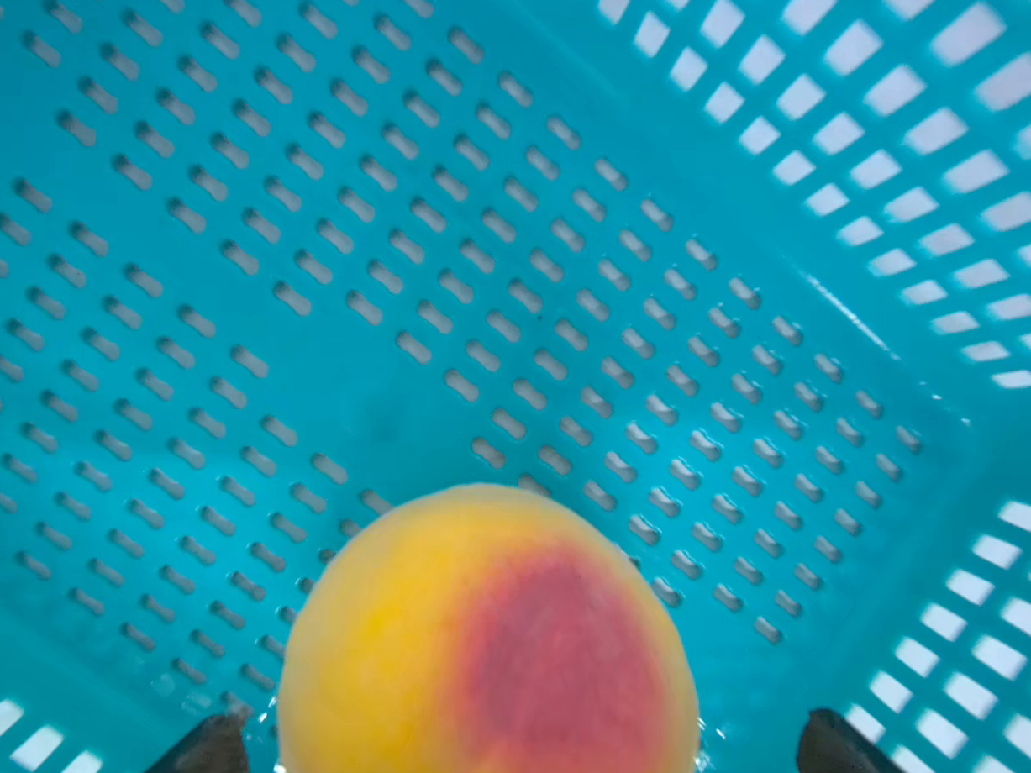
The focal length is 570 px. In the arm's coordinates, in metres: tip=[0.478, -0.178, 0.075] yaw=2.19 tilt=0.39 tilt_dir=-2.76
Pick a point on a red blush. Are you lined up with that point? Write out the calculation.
Red blush: at (486, 696)
Going straight down, the gripper lands at: (508, 736)
Gap right in the image ≈ -0.005 m
Gap up in the image ≈ 0.014 m
Image right, in the arm's axes = (cos(yaw), sin(yaw)) = (cos(2.19), sin(2.19)) = (-0.580, 0.814)
Image up, in the arm's axes = (-sin(yaw), cos(yaw)) = (-0.814, -0.580)
Move = gap right × image right + gap up × image up = -0.005 × (-0.580, 0.814) + 0.014 × (-0.814, -0.580) = (-0.008, -0.012) m
Target = tip + move = (0.478, -0.178) + (-0.008, -0.012) = (0.470, -0.190) m
Length of the move = √((-0.008)² + (-0.012)²) = 0.014 m
Lined up (within 0.02 m)? 0.014 < 0.02, so yes
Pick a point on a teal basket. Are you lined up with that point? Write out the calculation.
Teal basket: at (285, 260)
Going straight down, the gripper lands at: (508, 736)
Gap right in the image ≈ -0.049 m
Gap up in the image ≈ 0.083 m
Image right, in the arm's axes = (cos(yaw), sin(yaw)) = (cos(2.19), sin(2.19)) = (-0.580, 0.814)
Image up, in the arm's axes = (-sin(yaw), cos(yaw)) = (-0.814, -0.580)
Move = gap right × image right + gap up × image up = -0.049 × (-0.580, 0.814) + 0.083 × (-0.814, -0.580) = (-0.039, -0.088) m
Target = tip + move = (0.478, -0.178) + (-0.039, -0.088) = (0.439, -0.266) m
Length of the move = √((-0.039)² + (-0.088)²) = 0.096 m
Lined up (within 0.02 m)? 0.096 ≥ 0.02, so no
